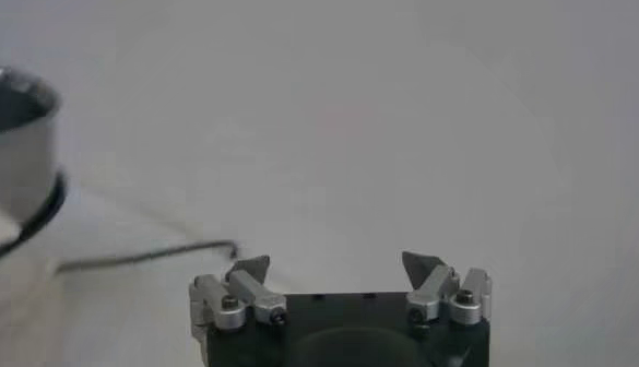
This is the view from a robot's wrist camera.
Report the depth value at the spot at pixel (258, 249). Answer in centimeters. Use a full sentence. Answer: From the viewpoint of this photo, the spot at pixel (258, 249) is 48.4 centimeters away.
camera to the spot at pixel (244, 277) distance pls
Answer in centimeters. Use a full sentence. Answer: The spot at pixel (244, 277) is at a depth of 17.1 centimeters.
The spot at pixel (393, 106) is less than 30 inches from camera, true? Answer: Yes
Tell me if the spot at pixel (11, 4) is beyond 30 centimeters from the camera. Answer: Yes
